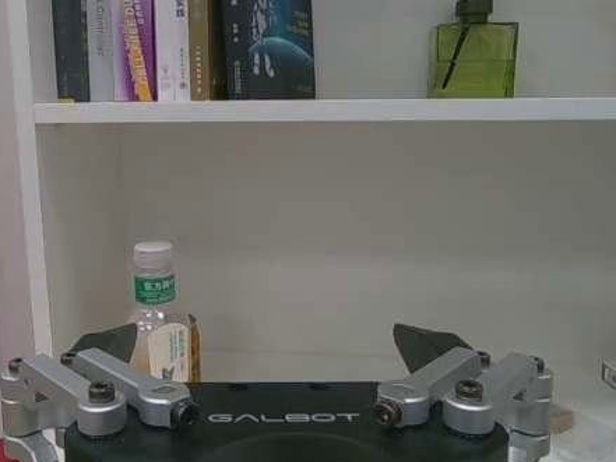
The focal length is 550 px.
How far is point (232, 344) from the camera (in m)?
0.779
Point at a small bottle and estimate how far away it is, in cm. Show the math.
Pixel: (474, 48)
Endpoints: (432, 47), (516, 47)
Span in pixels = 516 - 432 = 84 px
True span ≈ 9.3 cm
Depth = focal length × true span / span in pixels = 550 × 9.3 / 84 = 60.9 cm
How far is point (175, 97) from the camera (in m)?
0.540
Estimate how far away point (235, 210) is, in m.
0.746
